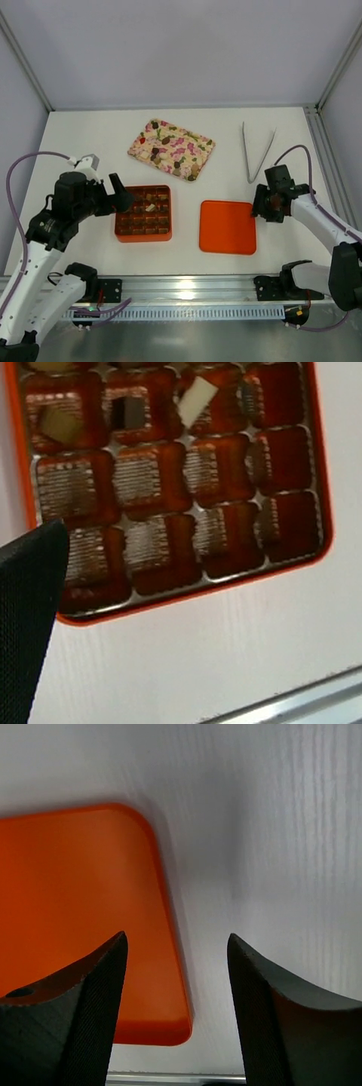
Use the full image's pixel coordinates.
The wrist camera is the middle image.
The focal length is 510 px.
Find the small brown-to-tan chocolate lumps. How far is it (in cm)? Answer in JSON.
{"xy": [198, 400], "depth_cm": 32.6}
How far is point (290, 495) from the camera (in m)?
0.33
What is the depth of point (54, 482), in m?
0.30
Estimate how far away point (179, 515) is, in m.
0.32
